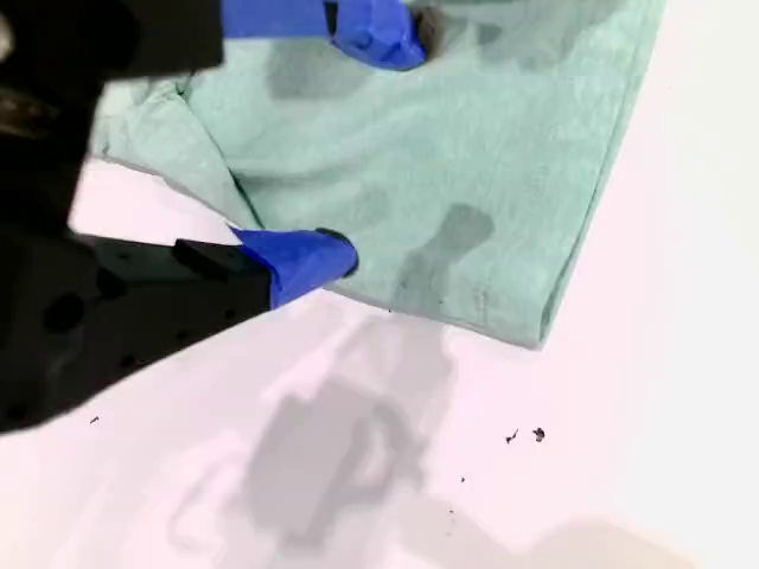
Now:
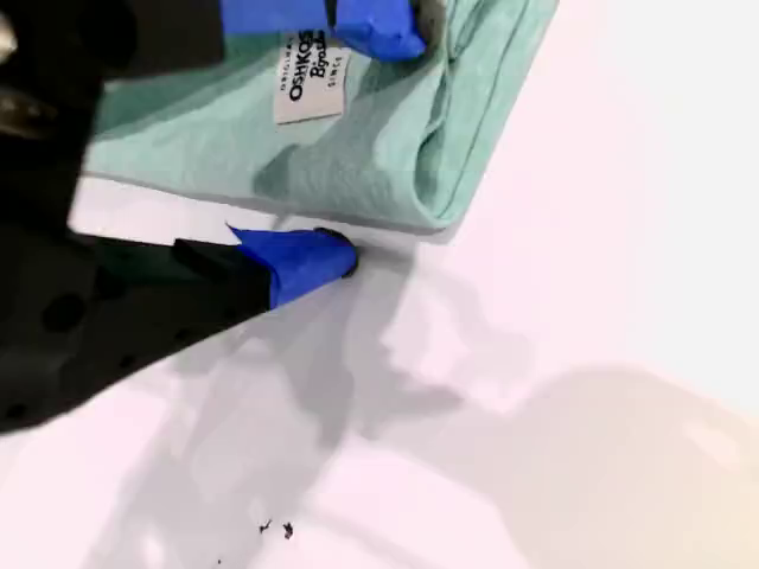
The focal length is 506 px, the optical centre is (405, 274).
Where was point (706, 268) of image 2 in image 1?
out of view
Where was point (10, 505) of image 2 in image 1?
[157, 507]
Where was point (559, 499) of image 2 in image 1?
out of view
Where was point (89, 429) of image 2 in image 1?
[259, 411]
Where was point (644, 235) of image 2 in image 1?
out of view
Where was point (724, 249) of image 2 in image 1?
out of view
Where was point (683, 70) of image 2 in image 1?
out of view
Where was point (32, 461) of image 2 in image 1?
[189, 455]
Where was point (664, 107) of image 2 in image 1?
out of view
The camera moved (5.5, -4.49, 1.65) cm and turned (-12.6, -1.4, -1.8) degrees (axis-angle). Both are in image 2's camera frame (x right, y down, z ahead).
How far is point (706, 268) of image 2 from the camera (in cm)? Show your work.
Same point in image 1: out of view, so can't triangulate
Depth by eye ≈ 9.0 cm
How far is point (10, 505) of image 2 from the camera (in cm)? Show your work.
Same point in image 1: (157, 507)
Lens distortion: too large to triangulate
Depth by eye ≈ 18.6 cm
